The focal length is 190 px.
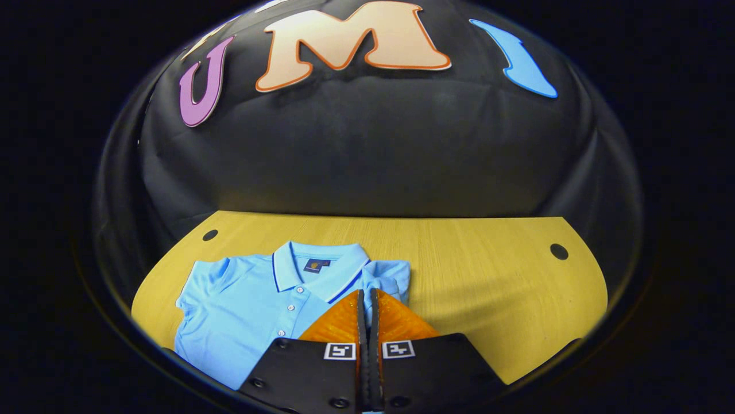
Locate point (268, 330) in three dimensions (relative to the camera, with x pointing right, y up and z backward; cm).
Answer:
(-13.6, -18.3, -17.1)

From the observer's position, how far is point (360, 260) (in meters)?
0.287

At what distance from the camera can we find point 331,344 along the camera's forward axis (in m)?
0.063

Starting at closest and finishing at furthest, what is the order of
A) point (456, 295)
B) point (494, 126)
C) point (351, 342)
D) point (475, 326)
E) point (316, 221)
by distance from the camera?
point (351, 342), point (475, 326), point (456, 295), point (494, 126), point (316, 221)

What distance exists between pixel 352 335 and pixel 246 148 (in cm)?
44.6

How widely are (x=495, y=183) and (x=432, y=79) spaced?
25.7 cm

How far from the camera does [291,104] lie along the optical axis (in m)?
0.266

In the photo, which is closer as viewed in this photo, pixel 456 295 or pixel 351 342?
pixel 351 342

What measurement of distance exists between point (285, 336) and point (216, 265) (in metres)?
0.233

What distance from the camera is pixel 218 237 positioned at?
0.353 m

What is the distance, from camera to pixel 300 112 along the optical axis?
0.907ft

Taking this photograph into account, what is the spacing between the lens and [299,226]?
0.394 m

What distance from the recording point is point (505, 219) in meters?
0.338

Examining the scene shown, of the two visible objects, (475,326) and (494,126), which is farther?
(494,126)

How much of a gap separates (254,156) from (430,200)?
0.403 meters

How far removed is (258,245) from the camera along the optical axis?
34.1 cm

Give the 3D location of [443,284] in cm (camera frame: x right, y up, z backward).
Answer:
(10.9, -12.1, -23.2)

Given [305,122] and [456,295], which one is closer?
[456,295]

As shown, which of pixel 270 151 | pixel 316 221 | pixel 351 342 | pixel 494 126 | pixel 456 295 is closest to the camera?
pixel 351 342

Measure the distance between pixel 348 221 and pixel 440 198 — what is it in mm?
202

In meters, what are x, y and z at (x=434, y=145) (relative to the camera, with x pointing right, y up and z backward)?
(0.116, 0.131, -0.288)

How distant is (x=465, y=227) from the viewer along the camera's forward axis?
33.7 centimetres

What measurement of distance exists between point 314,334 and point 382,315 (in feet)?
0.147
